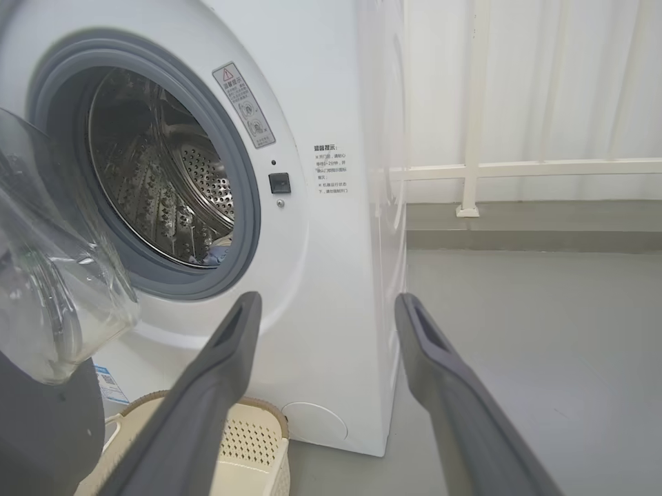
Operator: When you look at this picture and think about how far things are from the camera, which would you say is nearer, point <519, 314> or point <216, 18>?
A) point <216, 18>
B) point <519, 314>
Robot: A
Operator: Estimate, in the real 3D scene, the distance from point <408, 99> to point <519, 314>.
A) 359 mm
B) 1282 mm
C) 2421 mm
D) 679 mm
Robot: D
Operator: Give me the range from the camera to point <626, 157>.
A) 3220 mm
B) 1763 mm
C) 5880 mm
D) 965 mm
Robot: D
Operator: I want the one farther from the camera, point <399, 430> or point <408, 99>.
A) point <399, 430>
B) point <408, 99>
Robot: B
